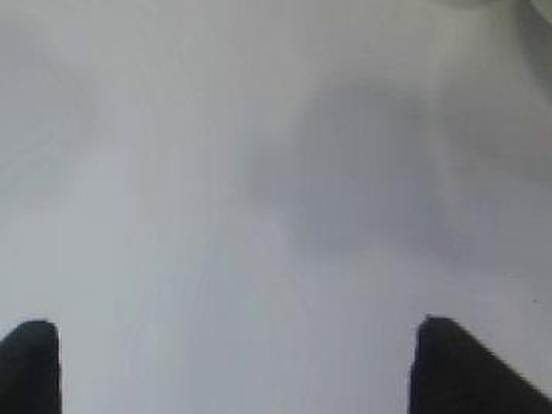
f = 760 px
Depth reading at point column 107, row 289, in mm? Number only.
266

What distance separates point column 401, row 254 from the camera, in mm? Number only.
280

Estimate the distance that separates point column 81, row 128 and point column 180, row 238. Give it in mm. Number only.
54

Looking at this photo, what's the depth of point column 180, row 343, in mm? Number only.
267

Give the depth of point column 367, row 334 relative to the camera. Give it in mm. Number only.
276

